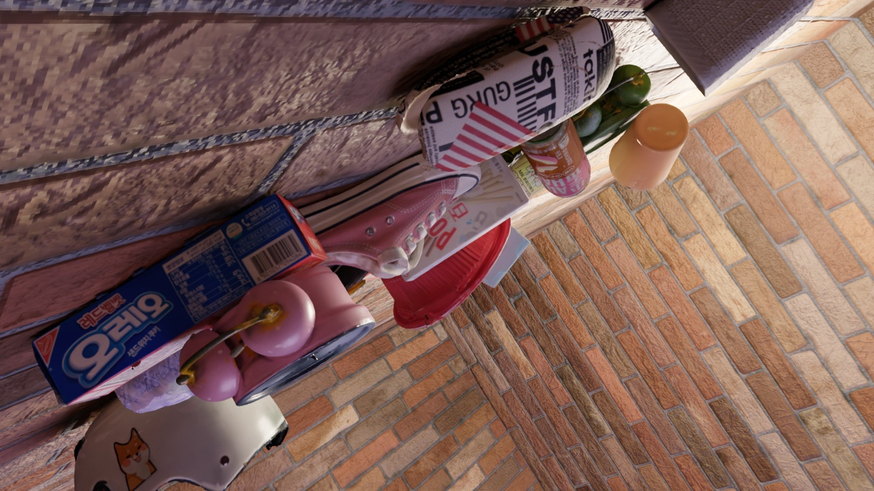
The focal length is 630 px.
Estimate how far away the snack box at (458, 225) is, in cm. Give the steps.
Opposite edges: (403, 278), (526, 193)
Actual span ≈ 15.8 cm
Span in pixels = sqrt((526 - 403)^2 + (278 - 193)^2) = 150 px
Depth = focal length * actual span / span in pixels = 630 * 15.8 / 150 = 66.4 cm
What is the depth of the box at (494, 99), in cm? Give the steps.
Opposite edges: (400, 129), (607, 23)
Actual span ≈ 16.1 cm
Span in pixels = sqrt((607 - 400)^2 + (129 - 23)^2) = 233 px
Depth = focal length * actual span / span in pixels = 630 * 16.1 / 233 = 43.5 cm
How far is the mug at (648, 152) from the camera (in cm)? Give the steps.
Opposite edges: (680, 110), (621, 185)
Actual span ≈ 11.4 cm
Span in pixels = sqrt((680 - 621)^2 + (185 - 110)^2) = 95 px
Depth = focal length * actual span / span in pixels = 630 * 11.4 / 95 = 75.6 cm
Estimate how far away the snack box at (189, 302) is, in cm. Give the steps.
Opposite edges: (46, 380), (305, 220)
Actual span ≈ 22.5 cm
Span in pixels = sqrt((305 - 46)^2 + (380 - 220)^2) = 304 px
Depth = focal length * actual span / span in pixels = 630 * 22.5 / 304 = 46.6 cm
